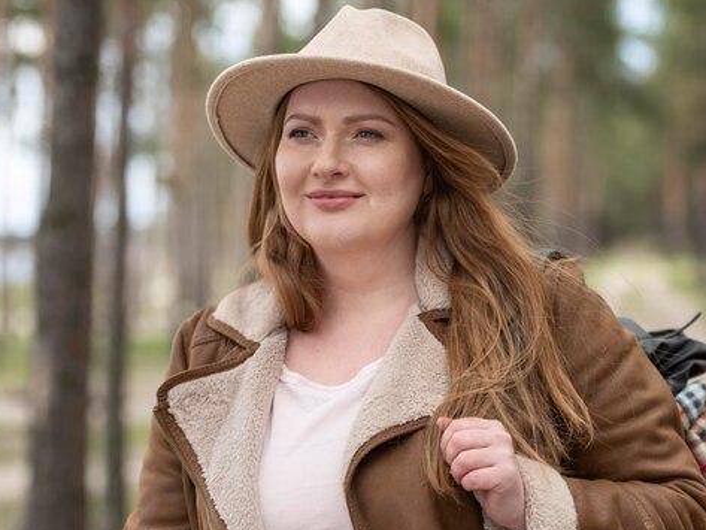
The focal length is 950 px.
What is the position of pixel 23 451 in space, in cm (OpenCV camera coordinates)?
(-457, 258, 1321)

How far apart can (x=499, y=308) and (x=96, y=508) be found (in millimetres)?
10035

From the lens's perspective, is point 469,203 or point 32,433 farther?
point 32,433

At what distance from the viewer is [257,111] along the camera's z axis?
2555 mm

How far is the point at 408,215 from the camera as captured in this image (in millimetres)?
2331

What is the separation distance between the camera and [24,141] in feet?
82.7

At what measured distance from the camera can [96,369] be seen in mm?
21024

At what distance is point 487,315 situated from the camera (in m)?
2.17

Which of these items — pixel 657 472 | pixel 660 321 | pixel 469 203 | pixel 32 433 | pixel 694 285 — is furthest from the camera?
pixel 694 285

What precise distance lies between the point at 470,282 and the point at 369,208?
0.30 metres

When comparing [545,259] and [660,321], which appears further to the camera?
[660,321]

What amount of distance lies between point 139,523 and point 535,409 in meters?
1.01

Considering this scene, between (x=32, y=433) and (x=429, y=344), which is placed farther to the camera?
(x=32, y=433)

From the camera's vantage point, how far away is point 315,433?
2.16 m

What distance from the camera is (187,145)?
24.7 m

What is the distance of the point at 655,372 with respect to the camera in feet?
6.80

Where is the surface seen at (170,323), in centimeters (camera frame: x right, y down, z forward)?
(-470, 150, 2455)

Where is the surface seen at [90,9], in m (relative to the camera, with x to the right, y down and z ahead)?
(-1.37, -1.33, 4.93)

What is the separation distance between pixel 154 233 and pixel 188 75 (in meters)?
43.3

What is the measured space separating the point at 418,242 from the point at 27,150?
25.1 m

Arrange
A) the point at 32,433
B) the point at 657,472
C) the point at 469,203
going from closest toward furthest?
the point at 657,472
the point at 469,203
the point at 32,433

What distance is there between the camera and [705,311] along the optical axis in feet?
67.4

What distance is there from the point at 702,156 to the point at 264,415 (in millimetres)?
26690
